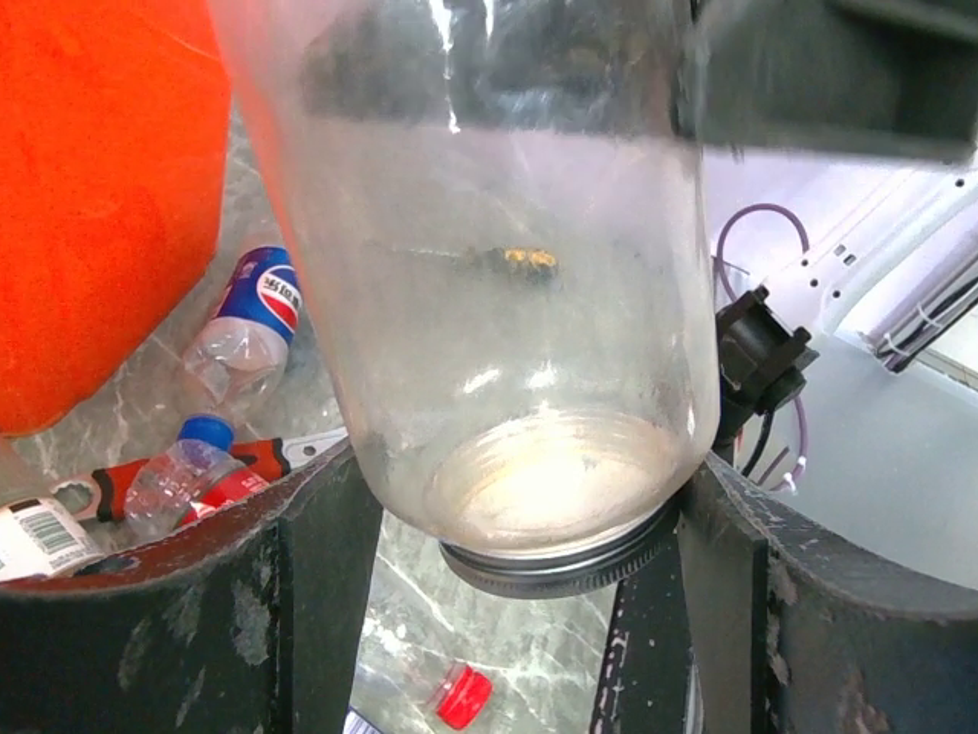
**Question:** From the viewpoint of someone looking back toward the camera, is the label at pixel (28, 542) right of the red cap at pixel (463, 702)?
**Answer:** yes

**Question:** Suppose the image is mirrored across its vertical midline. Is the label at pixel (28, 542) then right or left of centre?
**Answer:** right

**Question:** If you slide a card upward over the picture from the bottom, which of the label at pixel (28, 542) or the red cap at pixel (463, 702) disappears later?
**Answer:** the label

